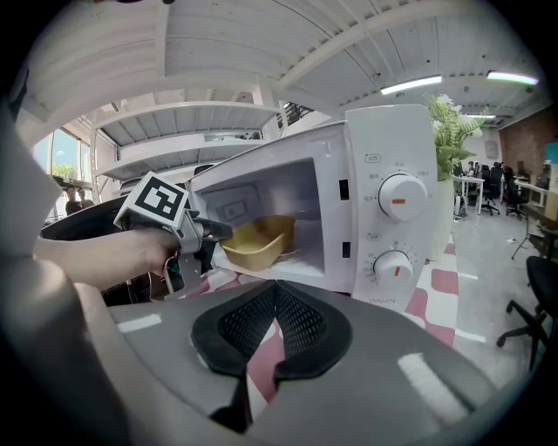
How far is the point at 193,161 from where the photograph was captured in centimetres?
127.5

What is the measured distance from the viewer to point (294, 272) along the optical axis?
21.9 cm

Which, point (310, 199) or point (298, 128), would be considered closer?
point (310, 199)

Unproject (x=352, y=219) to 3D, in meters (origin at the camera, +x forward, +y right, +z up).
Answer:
(0.143, 0.088, -0.001)

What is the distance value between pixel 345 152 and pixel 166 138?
2001 millimetres

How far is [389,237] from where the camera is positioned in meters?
0.105

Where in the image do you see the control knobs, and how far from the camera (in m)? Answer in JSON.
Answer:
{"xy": [397, 199], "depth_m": 0.083}

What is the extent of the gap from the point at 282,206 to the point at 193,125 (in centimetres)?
157.3

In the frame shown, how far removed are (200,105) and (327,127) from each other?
55.48 inches

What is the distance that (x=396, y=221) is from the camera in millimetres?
97

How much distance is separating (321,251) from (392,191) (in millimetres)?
200

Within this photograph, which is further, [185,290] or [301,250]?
[301,250]

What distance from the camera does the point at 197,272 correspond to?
6.47 inches

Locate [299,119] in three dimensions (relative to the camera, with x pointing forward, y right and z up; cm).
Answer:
(370.4, 70.6, 324.1)

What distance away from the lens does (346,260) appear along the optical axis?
0.165 meters

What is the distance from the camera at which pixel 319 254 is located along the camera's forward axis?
251mm

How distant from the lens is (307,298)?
7.7 cm

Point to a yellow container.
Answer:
(257, 240)

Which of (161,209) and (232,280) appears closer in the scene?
(161,209)
